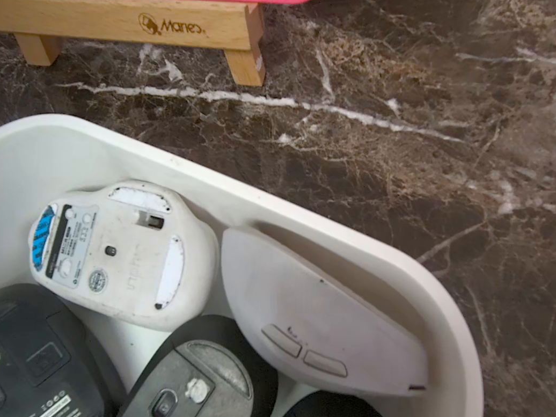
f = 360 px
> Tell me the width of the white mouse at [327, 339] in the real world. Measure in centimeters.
~3.8 centimeters
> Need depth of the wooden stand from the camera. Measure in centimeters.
~20.3 centimeters
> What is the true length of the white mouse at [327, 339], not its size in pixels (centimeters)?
~8.8 centimeters
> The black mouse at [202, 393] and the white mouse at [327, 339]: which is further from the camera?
the black mouse
